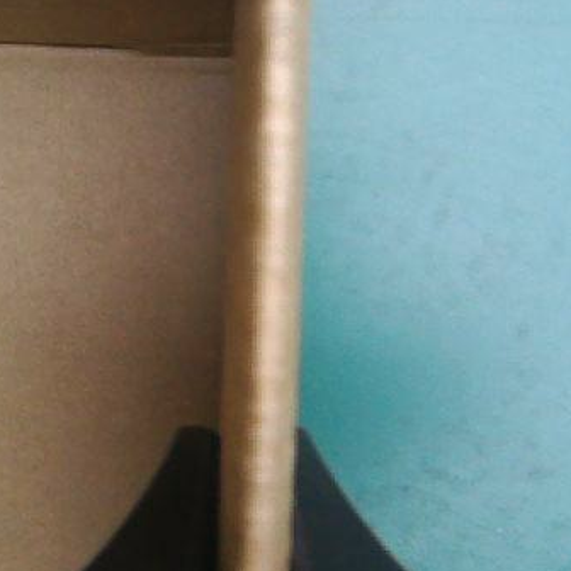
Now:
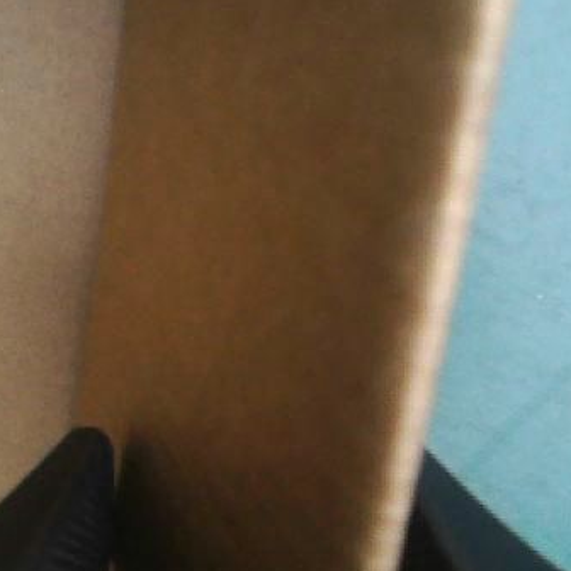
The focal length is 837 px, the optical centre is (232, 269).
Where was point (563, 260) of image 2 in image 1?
[517, 494]
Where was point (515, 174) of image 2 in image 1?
[458, 415]
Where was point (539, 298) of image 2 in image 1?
[499, 532]
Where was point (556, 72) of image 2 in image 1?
[484, 318]
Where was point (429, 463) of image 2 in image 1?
on the gripper
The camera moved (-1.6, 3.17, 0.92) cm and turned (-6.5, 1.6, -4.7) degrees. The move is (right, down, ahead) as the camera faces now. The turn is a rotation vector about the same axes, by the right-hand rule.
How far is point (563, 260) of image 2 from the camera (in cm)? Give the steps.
Same point in image 1: (517, 494)
Lens distortion: small
With the camera's turn undone = (517, 494) rotated by (6.5, -1.6, 4.7) degrees = (470, 414)
Shift in y = 414 - 260 = 154 px
Pixels from centre = 414 - 269 = 145 px
Depth = (focal length * move down - pixels from centre * move ahead) / shift = (837 * 3.17 - 145 * 0.92) / 154 = (2653.29 - 133.4) / 154 = 2519.89 / 154 = 16.4 cm
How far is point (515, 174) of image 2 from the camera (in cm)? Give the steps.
Same point in image 1: (458, 415)
Lens distortion: small
With the camera's turn undone = (458, 415) rotated by (6.5, -1.6, 4.7) degrees = (422, 335)
Shift in y = 335 - 174 = 161 px
Pixels from centre = 335 - 269 = 66 px
Depth = (focal length * move down - pixels from centre * move ahead) / shift = (837 * 3.17 - 66 * 0.92) / 161 = (2653.29 - 60.72) / 161 = 2592.57 / 161 = 16.1 cm
